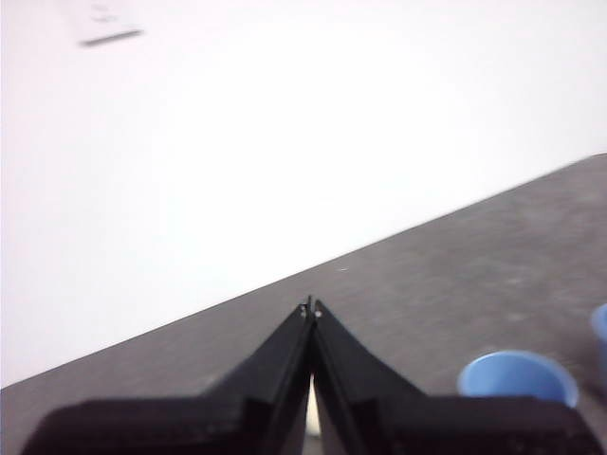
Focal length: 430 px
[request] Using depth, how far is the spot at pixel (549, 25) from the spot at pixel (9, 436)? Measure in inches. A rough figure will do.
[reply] 45 in
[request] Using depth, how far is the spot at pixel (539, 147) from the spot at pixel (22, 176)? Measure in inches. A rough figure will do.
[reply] 38 in
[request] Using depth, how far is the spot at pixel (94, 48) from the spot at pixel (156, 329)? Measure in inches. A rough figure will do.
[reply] 18 in
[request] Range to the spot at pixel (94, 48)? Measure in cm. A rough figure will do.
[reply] 60 cm
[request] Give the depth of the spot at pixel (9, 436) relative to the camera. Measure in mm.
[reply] 585 mm
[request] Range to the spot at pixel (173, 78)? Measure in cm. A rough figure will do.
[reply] 65 cm
